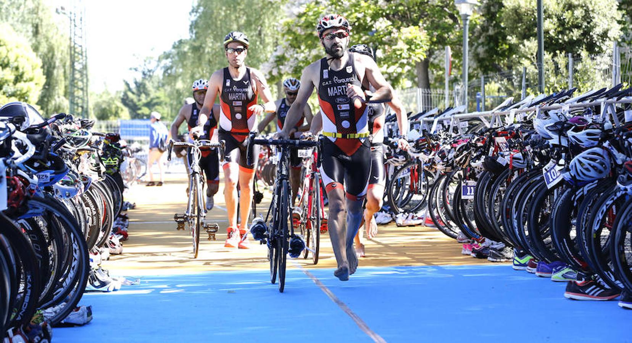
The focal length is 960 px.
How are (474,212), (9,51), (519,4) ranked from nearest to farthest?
(474,212) < (519,4) < (9,51)

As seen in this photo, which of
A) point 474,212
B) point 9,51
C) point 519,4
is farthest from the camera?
point 9,51

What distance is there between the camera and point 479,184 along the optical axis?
8484 millimetres

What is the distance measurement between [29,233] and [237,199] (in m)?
5.08

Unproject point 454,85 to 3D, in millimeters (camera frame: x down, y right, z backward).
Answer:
(-2138, 3446, -23797)

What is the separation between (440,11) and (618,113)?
2295cm

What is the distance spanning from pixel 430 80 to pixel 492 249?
29.5 m

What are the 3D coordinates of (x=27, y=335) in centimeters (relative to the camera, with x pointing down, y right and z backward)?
(85, -148, -492)

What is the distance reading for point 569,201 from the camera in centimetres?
651

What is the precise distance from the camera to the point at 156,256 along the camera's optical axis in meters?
9.16

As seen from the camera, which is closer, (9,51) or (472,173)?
(472,173)

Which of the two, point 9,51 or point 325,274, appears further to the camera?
point 9,51

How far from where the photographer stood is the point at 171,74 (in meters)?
44.3

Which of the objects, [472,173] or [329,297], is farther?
[472,173]

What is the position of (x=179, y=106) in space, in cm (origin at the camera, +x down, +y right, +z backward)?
(-314, -662, -4650)

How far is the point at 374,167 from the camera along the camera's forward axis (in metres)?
7.82

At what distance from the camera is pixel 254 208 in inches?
480

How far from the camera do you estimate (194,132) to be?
9.40 metres

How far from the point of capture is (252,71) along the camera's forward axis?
1013cm

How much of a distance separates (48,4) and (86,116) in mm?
8831

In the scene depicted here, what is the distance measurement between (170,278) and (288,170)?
150 cm

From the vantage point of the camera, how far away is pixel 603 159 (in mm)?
6062

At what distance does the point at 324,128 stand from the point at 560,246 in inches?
79.4
